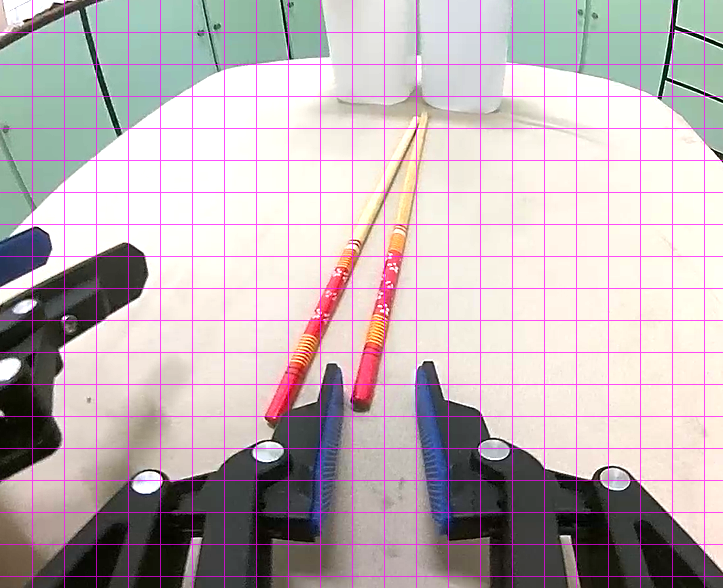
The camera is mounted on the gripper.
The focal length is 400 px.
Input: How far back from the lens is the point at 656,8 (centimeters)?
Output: 91.3 centimetres
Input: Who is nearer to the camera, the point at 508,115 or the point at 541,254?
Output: The point at 541,254
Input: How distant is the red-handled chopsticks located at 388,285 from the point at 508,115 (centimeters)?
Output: 20.5 centimetres
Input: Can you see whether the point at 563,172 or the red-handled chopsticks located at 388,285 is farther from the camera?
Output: The point at 563,172
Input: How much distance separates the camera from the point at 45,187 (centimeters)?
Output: 108.2 centimetres
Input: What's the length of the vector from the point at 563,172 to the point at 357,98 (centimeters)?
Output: 18.0 centimetres
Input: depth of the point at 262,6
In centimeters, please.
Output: 142.7 centimetres
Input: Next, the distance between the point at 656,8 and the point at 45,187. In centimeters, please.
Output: 237.7 centimetres
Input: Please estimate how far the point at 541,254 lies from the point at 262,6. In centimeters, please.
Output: 186.4 centimetres
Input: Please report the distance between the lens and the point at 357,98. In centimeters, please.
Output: 30.4 centimetres
